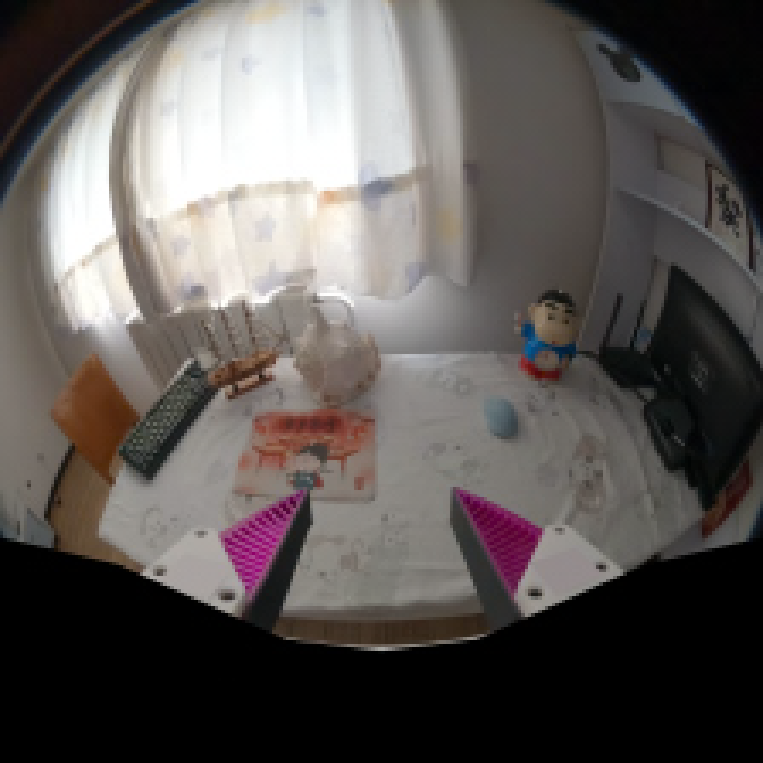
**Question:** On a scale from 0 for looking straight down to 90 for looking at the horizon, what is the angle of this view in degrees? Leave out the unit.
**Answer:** 48

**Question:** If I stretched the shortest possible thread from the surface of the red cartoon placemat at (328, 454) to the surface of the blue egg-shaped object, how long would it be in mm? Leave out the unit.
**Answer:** 228

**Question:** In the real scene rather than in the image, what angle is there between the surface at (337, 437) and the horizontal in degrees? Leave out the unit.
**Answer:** 3

